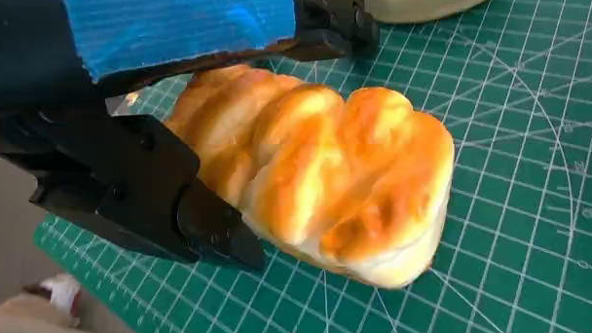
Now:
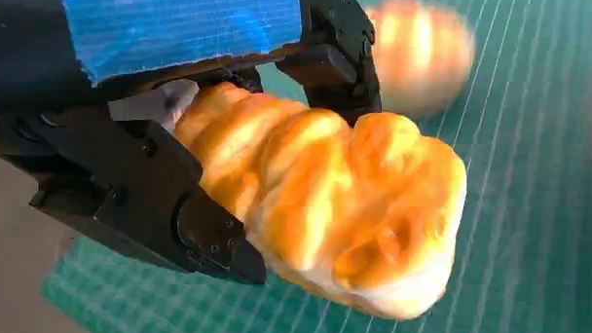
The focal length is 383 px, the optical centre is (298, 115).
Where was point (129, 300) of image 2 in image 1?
[117, 249]
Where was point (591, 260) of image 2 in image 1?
out of view
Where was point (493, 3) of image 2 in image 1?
out of view
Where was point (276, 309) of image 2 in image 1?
[270, 259]
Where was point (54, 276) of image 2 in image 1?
[46, 224]
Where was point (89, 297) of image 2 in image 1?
[77, 246]
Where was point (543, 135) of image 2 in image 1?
out of view
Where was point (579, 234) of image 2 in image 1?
out of view
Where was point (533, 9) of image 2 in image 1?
out of view
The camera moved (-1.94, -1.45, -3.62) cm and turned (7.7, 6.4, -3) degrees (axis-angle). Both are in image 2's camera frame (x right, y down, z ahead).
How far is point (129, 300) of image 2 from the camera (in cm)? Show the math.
Same point in image 1: (117, 249)
Lens distortion: small
With the camera's turn undone = (117, 249) rotated by (-7.7, -6.4, 3) degrees = (39, 309)
Parallax in x = 39 − 129 = -90 px
Pixels from centre = 39 − 298 = -259 px
Depth = (focal length × move right − pixels from centre × move ahead) / parallax = (383 × (-1.94) − (-259) × (-3.62)) / (-90) = (-743.02 − 937.58) / (-90) = -1680.6 / (-90) = 18.7 cm
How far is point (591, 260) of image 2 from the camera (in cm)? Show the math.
Same point in image 1: out of view, so can't triangulate
Depth ≈ 15.7 cm
